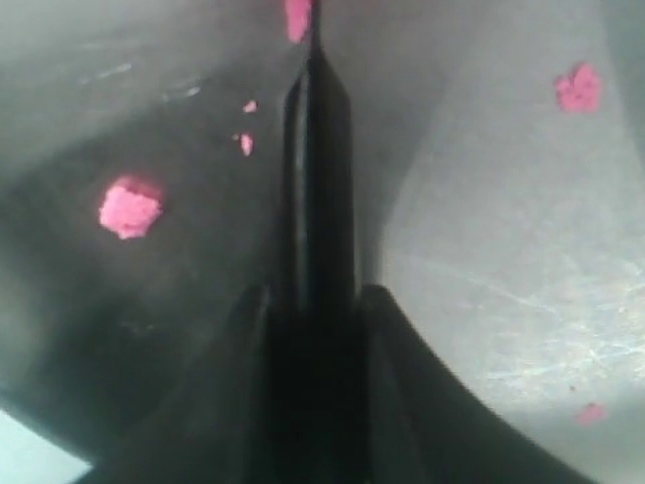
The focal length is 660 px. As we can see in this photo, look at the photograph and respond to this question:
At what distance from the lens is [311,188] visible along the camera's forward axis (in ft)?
0.34

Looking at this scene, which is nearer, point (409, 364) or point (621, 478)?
point (409, 364)

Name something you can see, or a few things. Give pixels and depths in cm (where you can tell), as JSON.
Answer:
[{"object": "plate", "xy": [525, 256]}, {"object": "black knife", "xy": [314, 176], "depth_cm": 10.4}]

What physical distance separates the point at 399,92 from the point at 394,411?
52mm

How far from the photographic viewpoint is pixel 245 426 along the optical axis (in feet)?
0.29

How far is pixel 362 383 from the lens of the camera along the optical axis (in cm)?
11.4

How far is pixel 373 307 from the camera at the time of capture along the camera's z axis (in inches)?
4.54

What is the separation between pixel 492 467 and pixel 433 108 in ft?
0.20

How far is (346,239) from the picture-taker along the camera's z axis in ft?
0.35

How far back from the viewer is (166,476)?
0.07 m

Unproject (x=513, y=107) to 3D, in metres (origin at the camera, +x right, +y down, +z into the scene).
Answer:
(0.033, -0.023, 0.114)

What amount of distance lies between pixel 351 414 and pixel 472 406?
0.077ft

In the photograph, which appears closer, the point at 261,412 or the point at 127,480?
the point at 127,480

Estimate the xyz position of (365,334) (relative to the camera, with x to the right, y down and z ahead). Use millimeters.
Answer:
(7, 16, 115)

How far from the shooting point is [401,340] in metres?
0.10

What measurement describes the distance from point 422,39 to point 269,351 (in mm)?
58

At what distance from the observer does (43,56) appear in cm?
10.1

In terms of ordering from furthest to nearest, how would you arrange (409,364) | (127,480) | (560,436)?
1. (560,436)
2. (409,364)
3. (127,480)
